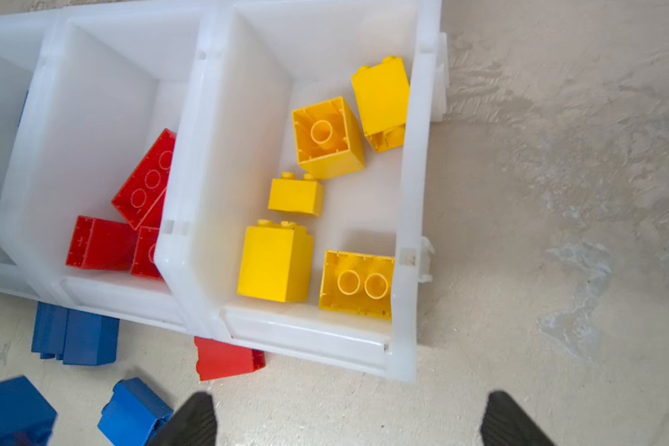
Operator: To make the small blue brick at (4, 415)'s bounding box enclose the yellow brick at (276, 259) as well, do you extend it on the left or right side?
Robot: right
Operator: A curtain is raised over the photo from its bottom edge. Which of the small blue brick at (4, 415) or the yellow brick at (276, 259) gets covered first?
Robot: the small blue brick
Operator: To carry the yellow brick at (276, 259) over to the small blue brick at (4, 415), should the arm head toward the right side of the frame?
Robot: no
